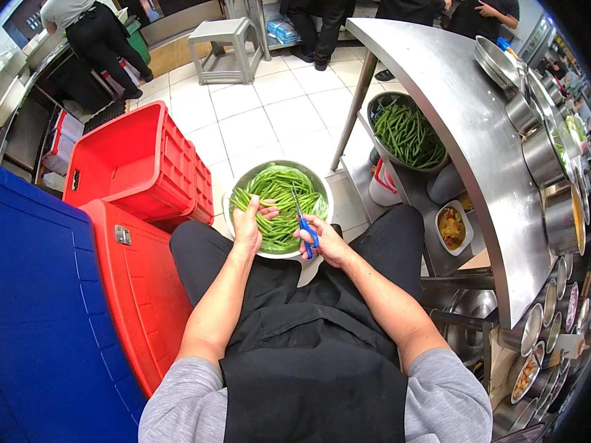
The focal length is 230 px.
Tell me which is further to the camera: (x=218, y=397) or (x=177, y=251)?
(x=177, y=251)

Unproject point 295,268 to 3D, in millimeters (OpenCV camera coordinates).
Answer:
(0, 140, 667)

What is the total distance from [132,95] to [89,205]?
4.395 feet

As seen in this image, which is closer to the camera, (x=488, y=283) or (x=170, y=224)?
(x=488, y=283)

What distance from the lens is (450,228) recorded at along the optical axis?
21.76 inches

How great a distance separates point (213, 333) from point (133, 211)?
20.71 inches

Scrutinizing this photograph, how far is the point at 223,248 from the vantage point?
51.8 centimetres

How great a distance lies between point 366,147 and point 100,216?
106.0cm

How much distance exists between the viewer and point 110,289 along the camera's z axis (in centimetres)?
36.6

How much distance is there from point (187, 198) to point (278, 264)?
0.440m

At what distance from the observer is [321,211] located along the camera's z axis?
0.627 m

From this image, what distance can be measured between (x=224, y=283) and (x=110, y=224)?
33.3cm

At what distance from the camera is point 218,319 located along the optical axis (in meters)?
0.412

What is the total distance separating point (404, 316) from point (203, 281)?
45.4 centimetres

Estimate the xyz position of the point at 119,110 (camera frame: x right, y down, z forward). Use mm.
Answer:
(-1260, -834, 1132)

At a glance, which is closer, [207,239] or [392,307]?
[392,307]

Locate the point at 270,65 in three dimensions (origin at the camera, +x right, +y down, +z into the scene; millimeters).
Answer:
(-141, -1066, 1266)

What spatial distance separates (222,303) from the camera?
42.8cm

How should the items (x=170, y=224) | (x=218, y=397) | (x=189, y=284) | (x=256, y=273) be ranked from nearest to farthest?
1. (x=218, y=397)
2. (x=189, y=284)
3. (x=256, y=273)
4. (x=170, y=224)

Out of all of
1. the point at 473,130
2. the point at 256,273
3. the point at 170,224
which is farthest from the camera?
the point at 170,224

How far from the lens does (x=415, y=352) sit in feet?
1.050

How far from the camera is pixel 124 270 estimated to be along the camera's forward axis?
43.8 centimetres

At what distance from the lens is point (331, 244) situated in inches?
19.63
